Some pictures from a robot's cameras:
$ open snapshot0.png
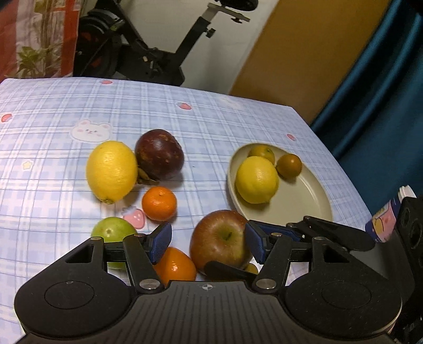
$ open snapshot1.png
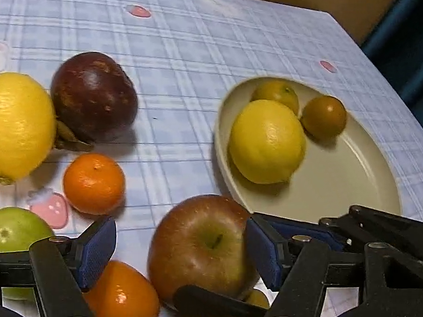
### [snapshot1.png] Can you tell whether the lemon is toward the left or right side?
left

